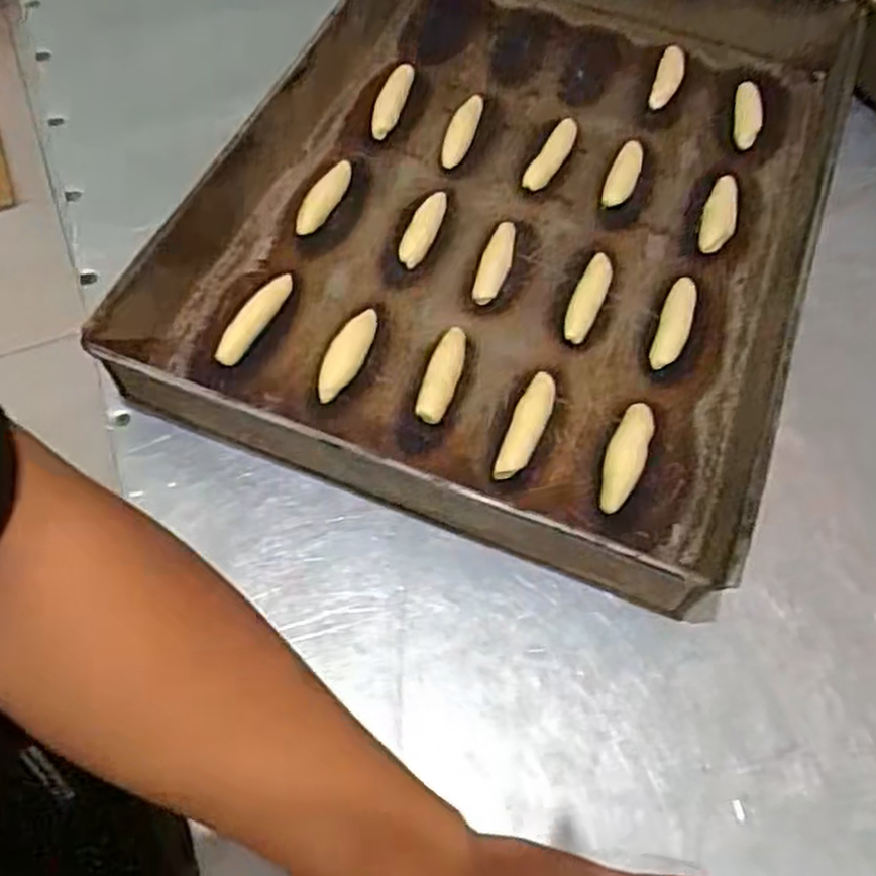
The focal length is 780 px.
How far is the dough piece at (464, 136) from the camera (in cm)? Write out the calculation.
Edges: (476, 94), (448, 170)
Actual size ≈ 6.0 cm
Size in pixels = √((476 − 448)² + (170 − 94)²) = 81 px
Distance = focal length × actual size / size in pixels = 780 × 6.0 / 81 = 57.8 cm
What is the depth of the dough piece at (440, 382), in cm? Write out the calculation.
Edges: (460, 328), (424, 423)
Actual size ≈ 6.2 cm
Size in pixels = √((460 − 424)² + (423 − 328)²) = 102 px
Distance = focal length × actual size / size in pixels = 780 × 6.2 / 102 = 47.4 cm
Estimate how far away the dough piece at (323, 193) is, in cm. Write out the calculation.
Edges: (349, 162), (296, 235)
Actual size ≈ 6.3 cm
Size in pixels = √((349 − 296)² + (235 − 162)²) = 90 px
Distance = focal length × actual size / size in pixels = 780 × 6.3 / 90 = 54.6 cm
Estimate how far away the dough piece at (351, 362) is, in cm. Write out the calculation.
Edges: (372, 308), (319, 402)
Actual size ≈ 6.7 cm
Size in pixels = √((372 − 319)² + (402 − 308)²) = 108 px
Distance = focal length × actual size / size in pixels = 780 × 6.7 / 108 = 48.4 cm
